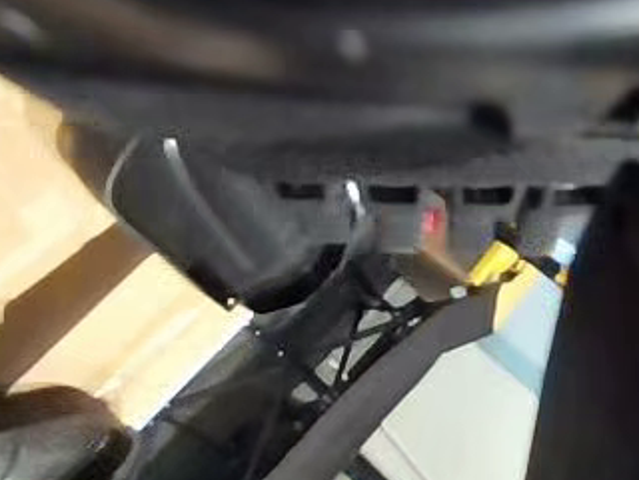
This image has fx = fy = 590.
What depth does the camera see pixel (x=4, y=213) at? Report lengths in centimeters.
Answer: 33.0
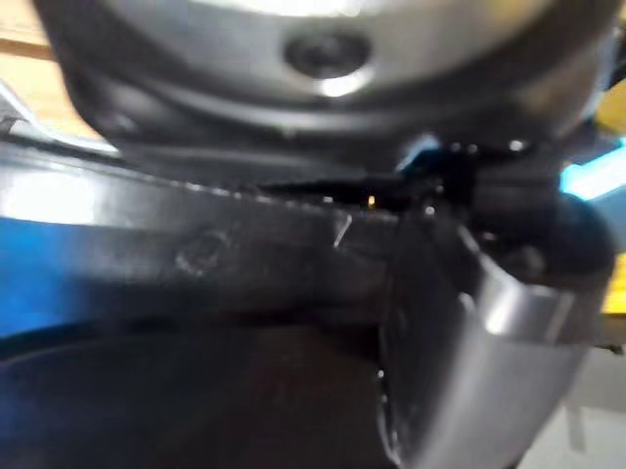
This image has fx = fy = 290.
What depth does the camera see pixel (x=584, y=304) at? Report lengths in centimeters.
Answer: 4.2
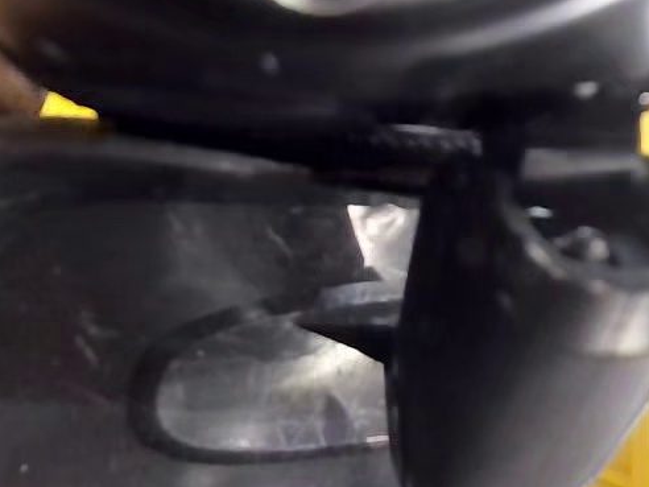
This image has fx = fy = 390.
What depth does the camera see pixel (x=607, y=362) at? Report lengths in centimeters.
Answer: 4.6
